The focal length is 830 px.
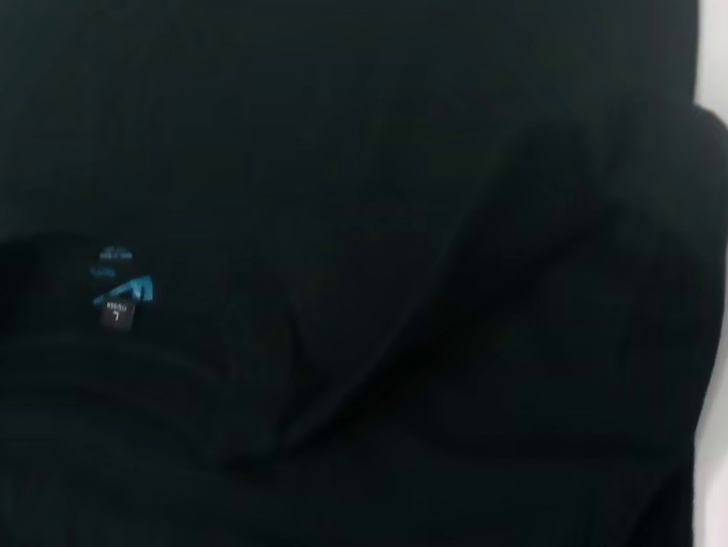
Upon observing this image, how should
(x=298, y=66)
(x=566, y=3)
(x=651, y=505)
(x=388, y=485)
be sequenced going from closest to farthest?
(x=651, y=505)
(x=388, y=485)
(x=566, y=3)
(x=298, y=66)

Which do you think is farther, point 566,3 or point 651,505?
point 566,3

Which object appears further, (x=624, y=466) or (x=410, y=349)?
(x=410, y=349)

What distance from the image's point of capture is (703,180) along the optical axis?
0.901 ft

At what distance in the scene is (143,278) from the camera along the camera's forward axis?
0.369 meters

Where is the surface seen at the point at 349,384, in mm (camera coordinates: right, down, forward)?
(-5, 40, 301)

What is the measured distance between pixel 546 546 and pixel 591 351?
6.2cm

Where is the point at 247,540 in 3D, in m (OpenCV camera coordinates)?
(-0.041, 0.094, 0.294)

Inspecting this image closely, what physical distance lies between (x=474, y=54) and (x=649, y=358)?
0.483ft

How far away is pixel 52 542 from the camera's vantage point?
331 millimetres

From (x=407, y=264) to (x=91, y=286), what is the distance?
15.6 centimetres

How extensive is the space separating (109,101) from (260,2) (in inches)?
3.76

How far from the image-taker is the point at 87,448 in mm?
344

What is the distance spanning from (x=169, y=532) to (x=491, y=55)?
22.2 cm

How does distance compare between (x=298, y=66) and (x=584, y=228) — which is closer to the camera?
(x=584, y=228)

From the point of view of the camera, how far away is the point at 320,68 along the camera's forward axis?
0.377 metres

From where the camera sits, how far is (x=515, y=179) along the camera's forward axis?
0.299m

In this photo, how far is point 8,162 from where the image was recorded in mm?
451

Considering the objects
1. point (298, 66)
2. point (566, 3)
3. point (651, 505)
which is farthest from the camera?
point (298, 66)

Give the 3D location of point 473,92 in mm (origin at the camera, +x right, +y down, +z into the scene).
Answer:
(43, -72, 331)

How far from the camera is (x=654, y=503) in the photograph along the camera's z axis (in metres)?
0.241

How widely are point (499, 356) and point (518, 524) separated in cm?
5.3

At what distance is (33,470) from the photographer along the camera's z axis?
0.352m
